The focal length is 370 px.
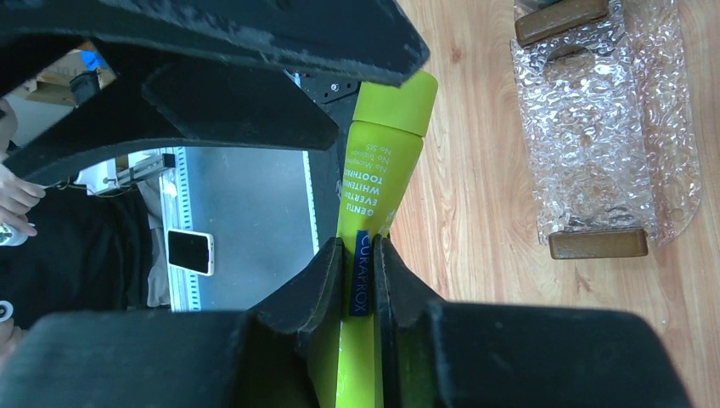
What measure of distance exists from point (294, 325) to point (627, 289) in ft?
1.160

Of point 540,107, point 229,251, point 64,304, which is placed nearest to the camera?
point 540,107

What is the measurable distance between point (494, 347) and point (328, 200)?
1.584 ft

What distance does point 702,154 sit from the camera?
0.928 feet

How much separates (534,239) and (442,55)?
22.2 cm

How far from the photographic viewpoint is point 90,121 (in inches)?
5.33

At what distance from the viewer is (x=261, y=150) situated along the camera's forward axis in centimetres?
61.7

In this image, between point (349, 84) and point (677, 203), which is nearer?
point (677, 203)

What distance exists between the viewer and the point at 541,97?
28.6 centimetres

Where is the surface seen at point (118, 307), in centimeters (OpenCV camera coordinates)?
(-66.7, 29.5, 101.3)

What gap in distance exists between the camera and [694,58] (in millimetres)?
284

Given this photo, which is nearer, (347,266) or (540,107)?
(347,266)

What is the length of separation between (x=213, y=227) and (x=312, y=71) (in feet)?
2.195

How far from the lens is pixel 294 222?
1.830 ft

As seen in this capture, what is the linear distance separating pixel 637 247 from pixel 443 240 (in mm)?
195

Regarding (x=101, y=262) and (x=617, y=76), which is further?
(x=101, y=262)

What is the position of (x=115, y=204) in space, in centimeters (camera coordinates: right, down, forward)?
(-67.9, 0.7, 101.7)

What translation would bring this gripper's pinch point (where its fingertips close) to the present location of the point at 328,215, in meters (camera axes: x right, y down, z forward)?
(-0.034, 0.001, 0.363)

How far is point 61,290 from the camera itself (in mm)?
889

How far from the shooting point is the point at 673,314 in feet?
0.971

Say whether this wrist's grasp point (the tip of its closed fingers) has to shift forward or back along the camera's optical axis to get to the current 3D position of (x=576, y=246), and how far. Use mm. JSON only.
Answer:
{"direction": "forward", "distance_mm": 116}

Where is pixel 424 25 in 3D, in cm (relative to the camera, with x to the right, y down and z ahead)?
(8.0, -20.4, 42.2)

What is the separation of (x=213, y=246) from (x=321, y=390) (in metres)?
0.674

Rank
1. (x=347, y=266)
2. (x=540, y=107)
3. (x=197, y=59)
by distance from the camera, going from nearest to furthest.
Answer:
(x=347, y=266)
(x=197, y=59)
(x=540, y=107)

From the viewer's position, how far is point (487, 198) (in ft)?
1.261

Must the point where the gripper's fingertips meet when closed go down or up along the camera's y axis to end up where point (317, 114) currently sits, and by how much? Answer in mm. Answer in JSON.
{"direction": "up", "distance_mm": 57}

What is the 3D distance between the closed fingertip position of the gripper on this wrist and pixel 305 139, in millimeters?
49
